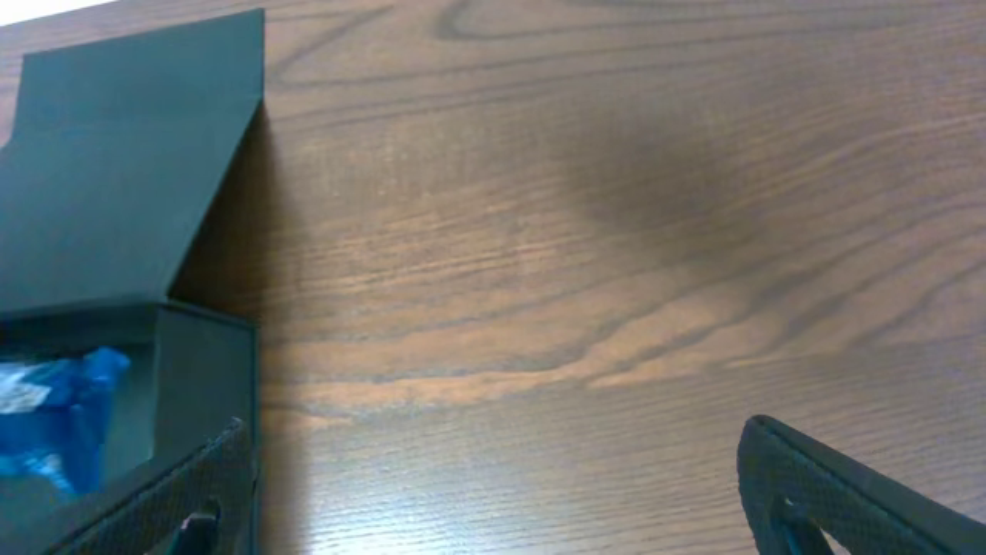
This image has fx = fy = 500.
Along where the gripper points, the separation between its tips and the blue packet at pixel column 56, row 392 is 16.7 centimeters.
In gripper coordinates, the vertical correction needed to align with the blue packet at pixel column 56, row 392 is 11.6 centimeters down.
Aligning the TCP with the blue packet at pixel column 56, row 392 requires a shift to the left.
